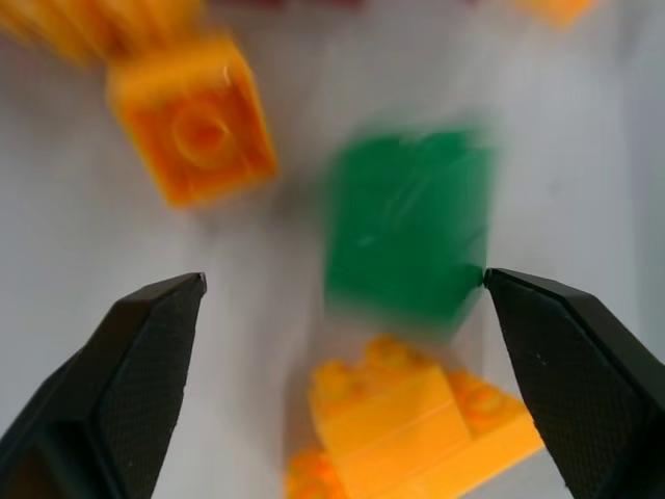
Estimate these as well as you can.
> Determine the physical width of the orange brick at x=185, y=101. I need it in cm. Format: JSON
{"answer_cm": 3.1}
